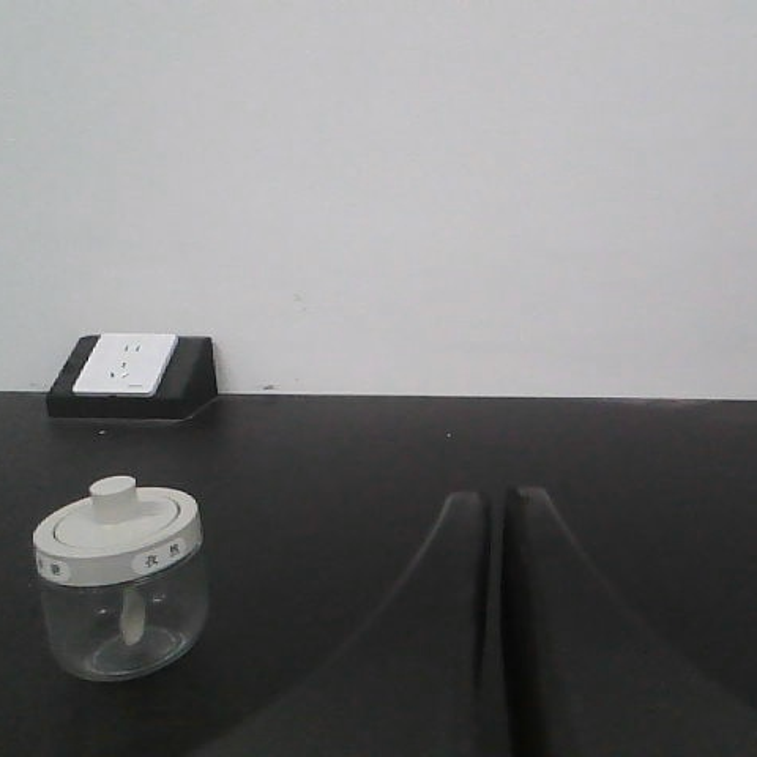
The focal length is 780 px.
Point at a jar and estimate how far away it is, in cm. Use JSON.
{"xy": [120, 578], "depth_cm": 38.8}
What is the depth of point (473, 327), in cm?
86.9
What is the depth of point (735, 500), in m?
0.625
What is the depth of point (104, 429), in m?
0.780
